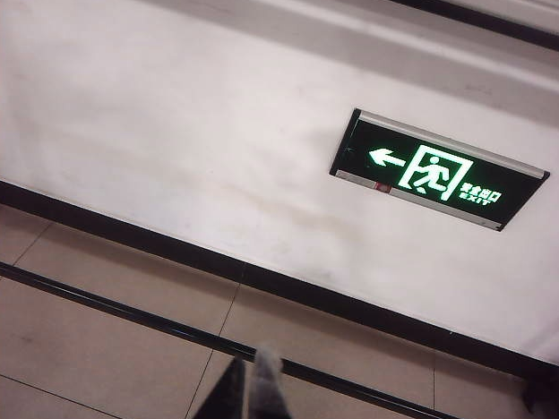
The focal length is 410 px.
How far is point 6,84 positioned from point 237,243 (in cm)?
65.1

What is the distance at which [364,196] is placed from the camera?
903mm

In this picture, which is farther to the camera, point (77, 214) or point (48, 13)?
point (77, 214)

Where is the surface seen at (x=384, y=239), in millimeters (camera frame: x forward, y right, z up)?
(978, 253, -72)

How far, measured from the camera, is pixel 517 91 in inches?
26.77

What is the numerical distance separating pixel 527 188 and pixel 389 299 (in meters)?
0.486

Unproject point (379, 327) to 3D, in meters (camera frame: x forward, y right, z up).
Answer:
(1.209, 0.296, -0.349)

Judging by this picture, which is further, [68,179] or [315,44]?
[68,179]

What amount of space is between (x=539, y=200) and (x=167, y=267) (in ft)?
3.124

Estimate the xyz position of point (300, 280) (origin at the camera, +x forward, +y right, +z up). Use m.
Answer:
(1.153, 0.060, -0.202)

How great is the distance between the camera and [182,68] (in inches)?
31.06

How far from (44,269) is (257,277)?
0.590 meters

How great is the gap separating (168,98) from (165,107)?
27 millimetres

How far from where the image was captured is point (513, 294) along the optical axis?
0.999 meters

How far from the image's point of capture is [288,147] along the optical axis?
86.0 centimetres

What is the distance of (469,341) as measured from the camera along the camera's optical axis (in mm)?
1151

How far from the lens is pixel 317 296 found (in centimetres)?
118.3

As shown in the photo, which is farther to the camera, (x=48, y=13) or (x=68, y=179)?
(x=68, y=179)

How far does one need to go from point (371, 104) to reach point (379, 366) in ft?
2.467

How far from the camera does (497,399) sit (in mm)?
1132

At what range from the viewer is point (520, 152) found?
0.750 meters
